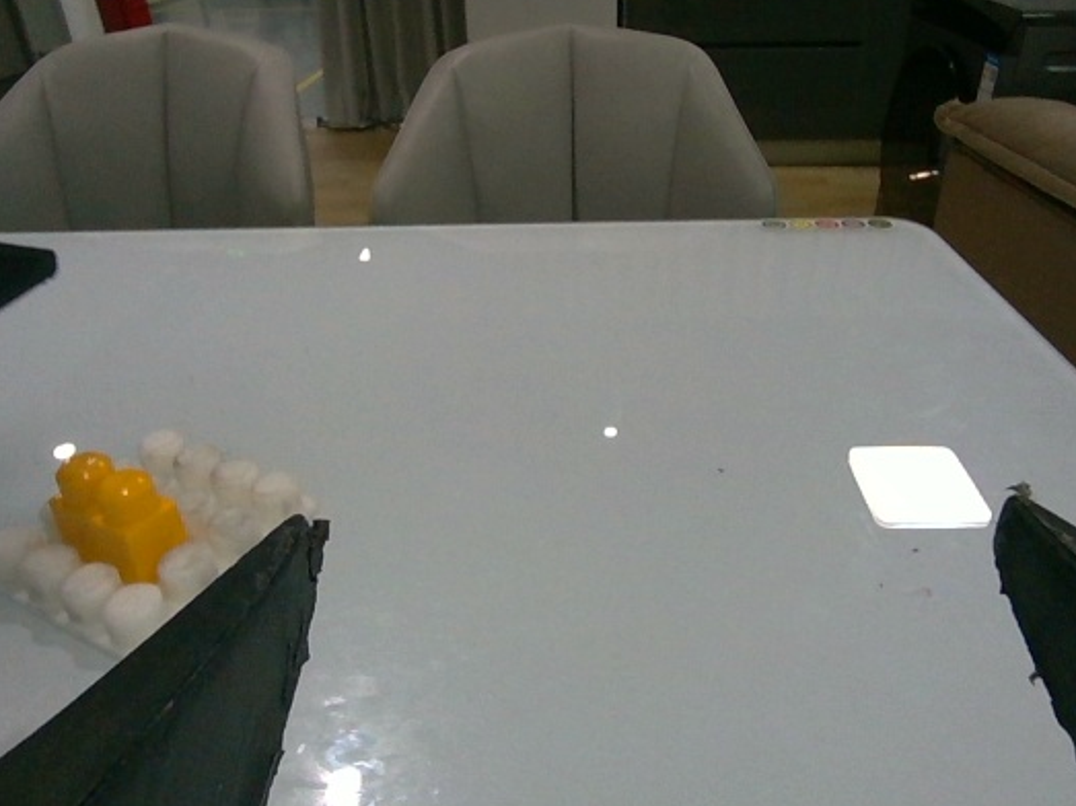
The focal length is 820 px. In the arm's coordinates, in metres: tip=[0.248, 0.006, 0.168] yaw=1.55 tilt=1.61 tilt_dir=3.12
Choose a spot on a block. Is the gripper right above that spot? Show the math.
Block: at (114, 513)
Going straight down, the gripper lands: below the picture
Offset right in the picture ≈ -0.239 m
Offset up in the picture ≈ 0.243 m
Picture right, in the arm's axes = (cos(yaw), sin(yaw)) = (cos(1.55), sin(1.55)) = (0.021, 1.000)
Picture up, in the arm's axes = (-sin(yaw), cos(yaw)) = (-1.000, 0.021)
Move = offset right × picture right + offset up × picture up = -0.239 × (0.021, 1.000) + 0.243 × (-1.000, 0.021) = (-0.248, -0.234) m
Goal = tip + move = (0.248, 0.006) + (-0.248, -0.234) = (0.000, -0.228) m
Distance to move = √((-0.248)² + (-0.234)²) = 0.341 m
Lined up (within 0.02 m)? 0.341 ≥ 0.02, so no
